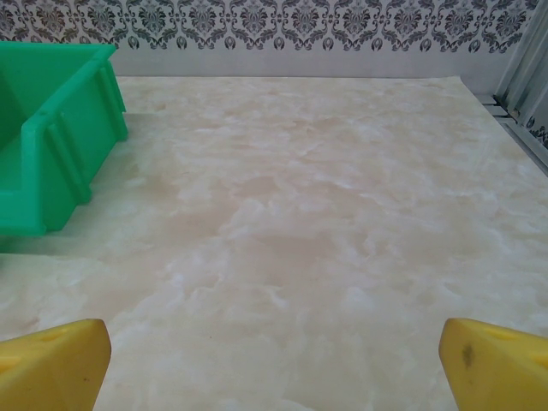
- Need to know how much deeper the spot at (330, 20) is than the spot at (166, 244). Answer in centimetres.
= 15.5
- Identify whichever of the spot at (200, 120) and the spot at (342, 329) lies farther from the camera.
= spot at (200, 120)
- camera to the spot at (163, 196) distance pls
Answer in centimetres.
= 27.2
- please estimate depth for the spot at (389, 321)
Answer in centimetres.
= 19.5
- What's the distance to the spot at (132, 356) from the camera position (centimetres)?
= 18.1
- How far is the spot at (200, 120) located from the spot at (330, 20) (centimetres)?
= 19.5
